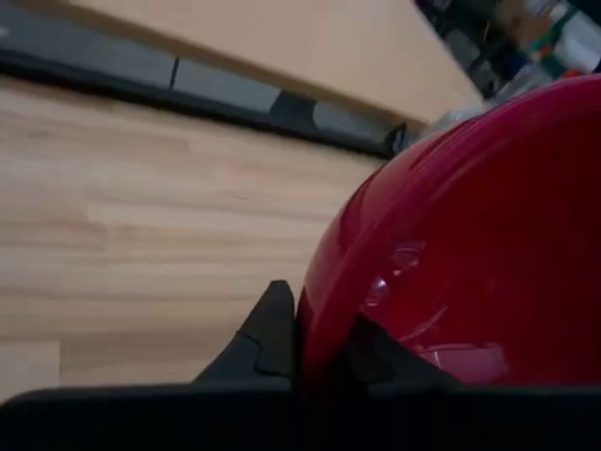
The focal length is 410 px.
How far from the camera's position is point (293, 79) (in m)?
0.559

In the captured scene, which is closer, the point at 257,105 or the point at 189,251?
the point at 189,251

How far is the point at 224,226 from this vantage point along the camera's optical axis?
397mm

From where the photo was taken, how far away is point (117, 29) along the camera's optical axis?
43.1cm

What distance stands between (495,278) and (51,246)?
29.6cm

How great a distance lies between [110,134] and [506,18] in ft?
10.361

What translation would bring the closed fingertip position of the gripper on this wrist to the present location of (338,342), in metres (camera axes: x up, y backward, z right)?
(0.000, 0.038, 0.004)

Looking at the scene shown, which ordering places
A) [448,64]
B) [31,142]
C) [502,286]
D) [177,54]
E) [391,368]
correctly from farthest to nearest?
[448,64], [177,54], [31,142], [502,286], [391,368]

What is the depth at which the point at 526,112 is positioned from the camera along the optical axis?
79 millimetres

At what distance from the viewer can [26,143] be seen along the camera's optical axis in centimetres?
32.5

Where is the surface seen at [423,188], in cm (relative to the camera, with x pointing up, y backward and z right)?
(0.7, -7.4, 2.2)

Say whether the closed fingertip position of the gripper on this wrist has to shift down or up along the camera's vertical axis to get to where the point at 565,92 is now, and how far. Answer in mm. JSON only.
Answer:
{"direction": "up", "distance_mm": 46}

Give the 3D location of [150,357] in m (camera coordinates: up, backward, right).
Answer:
(-0.097, -0.289, -0.110)

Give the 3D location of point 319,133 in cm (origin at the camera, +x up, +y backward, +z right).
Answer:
(12.7, -56.4, 2.5)

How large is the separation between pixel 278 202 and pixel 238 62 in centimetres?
19.4

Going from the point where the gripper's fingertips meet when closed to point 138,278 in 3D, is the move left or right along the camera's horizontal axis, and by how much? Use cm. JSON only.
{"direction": "left", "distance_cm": 13.3}

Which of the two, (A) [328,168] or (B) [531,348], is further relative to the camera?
(A) [328,168]

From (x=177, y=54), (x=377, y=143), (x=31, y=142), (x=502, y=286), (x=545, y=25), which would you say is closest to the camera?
(x=502, y=286)

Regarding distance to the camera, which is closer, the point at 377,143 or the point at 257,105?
the point at 257,105

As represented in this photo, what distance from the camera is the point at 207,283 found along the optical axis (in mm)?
350

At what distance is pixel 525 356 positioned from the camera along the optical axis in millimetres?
138

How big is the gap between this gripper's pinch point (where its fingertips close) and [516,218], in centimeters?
6.7

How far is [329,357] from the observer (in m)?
0.073

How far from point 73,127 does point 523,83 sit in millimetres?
513

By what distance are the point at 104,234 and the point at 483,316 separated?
0.289 m

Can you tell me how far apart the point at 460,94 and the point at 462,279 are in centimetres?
91.9

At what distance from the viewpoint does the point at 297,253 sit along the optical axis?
431 millimetres
